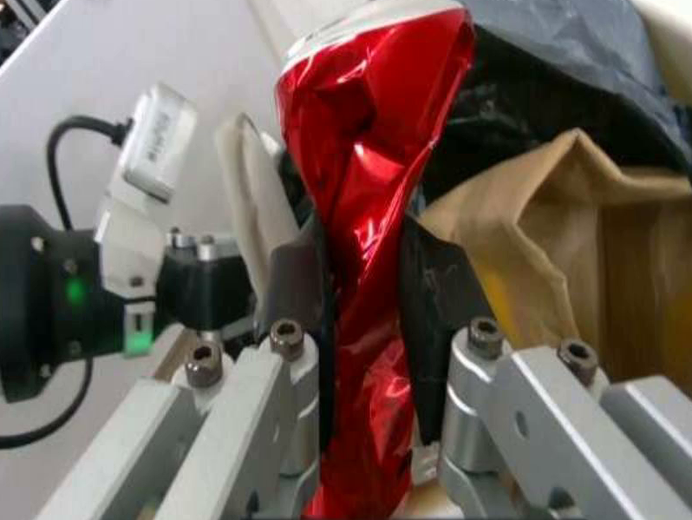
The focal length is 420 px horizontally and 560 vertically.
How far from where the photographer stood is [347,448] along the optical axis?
12.4cm

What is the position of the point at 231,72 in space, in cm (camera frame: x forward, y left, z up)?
(71.7, 19.7, 24.2)

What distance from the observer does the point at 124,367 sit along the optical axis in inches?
26.54

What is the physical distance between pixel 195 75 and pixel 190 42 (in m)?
0.04

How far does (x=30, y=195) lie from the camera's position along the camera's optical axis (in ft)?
1.81

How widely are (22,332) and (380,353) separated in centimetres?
15.3

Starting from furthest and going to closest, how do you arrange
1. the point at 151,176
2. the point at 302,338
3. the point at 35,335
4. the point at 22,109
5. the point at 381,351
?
the point at 22,109 > the point at 151,176 > the point at 35,335 > the point at 381,351 > the point at 302,338

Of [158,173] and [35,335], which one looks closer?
[35,335]

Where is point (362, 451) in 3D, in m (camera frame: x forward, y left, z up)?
(0.125, -0.004, -0.042)

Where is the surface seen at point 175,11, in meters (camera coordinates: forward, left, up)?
(0.634, 0.263, 0.287)

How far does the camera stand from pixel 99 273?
7.54 inches

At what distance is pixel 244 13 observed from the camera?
0.71 metres

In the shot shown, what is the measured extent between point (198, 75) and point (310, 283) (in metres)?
0.67

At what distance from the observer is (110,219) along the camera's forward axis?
19.7cm

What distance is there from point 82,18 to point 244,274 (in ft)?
1.73

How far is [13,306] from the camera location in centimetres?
16.8

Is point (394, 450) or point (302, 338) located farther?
point (394, 450)

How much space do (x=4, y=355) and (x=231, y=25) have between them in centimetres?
62.4

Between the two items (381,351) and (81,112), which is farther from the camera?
(81,112)

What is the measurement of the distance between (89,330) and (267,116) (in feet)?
2.05

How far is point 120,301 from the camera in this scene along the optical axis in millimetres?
194

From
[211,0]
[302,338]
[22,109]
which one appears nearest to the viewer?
[302,338]

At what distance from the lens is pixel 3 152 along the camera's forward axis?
1.715 feet
